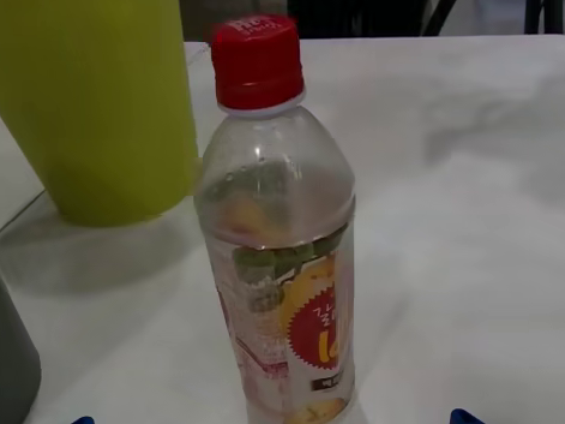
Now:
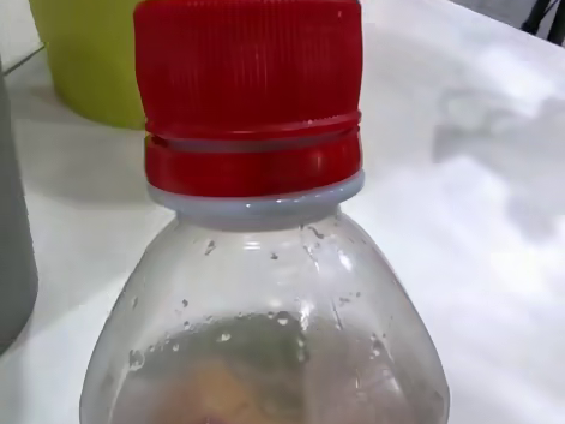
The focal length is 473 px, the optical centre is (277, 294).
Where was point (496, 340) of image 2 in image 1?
[544, 314]
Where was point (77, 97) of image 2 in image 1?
[74, 211]
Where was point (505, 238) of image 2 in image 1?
[529, 210]
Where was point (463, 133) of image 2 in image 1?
[457, 132]
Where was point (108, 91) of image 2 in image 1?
[95, 196]
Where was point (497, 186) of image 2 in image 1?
[506, 166]
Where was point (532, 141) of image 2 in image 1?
[536, 116]
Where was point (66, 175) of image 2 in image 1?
[69, 278]
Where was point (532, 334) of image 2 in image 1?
out of view
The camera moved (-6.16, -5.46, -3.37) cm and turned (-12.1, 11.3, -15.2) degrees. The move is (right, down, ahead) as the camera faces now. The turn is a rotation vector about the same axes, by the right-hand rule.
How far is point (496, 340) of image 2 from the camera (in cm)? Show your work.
Same point in image 1: (544, 314)
Lens distortion: small
Without the rotation = (544, 314) rotated by (12.1, -11.3, 15.2) degrees = (432, 269)
Shift in y = 269 - 340 = -71 px
Pixels from centre = 269 - 294 = -25 px
Depth = (focal length × move down - pixels from centre × move ahead) / shift = (473 × (-5.46) - (-25) × (-3.37)) / (-71) = (-2582.58 - 84.25) / (-71) = -2666.83 / (-71) = 37.6 cm
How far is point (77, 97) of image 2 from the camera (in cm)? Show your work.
Same point in image 1: (74, 211)
Lens distortion: small
Without the rotation = (74, 211) rotated by (12.1, -11.3, 15.2) degrees = (-19, 10)
Shift in x = -19 - 77 = -96 px
Pixels from centre = -19 - 277 = -296 px
Depth = (focal length × move right - pixels from centre × move ahead) / shift = (473 × (-6.16) - (-296) × (-3.37)) / (-96) = (-2913.68 - 997.52) / (-96) = -3911.2 / (-96) = 40.7 cm
